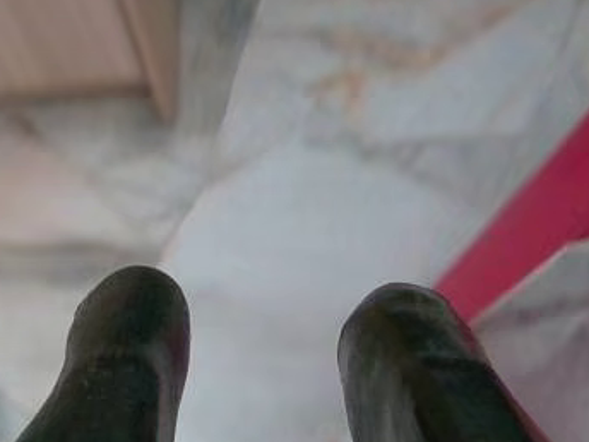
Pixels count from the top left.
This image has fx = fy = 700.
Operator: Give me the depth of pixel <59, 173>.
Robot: ~828 millimetres
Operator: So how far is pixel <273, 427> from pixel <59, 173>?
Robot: ~403 millimetres
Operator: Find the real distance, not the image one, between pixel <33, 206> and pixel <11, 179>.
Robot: ~51 millimetres
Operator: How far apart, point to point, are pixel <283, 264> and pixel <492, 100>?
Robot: ~321 millimetres
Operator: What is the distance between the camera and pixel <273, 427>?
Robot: ~686 millimetres
